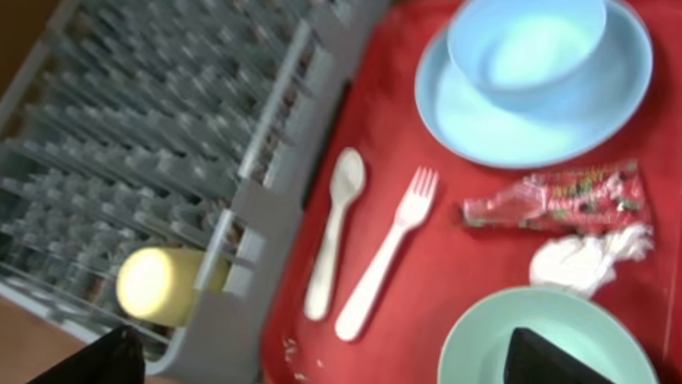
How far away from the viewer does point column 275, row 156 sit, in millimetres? 420 millimetres
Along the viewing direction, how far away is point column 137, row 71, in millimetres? 647 millimetres
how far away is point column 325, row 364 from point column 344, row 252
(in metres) 0.095 metres
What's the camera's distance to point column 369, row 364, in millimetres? 379 millimetres
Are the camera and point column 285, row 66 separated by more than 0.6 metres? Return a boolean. False
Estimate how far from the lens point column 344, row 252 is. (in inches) 16.9 inches
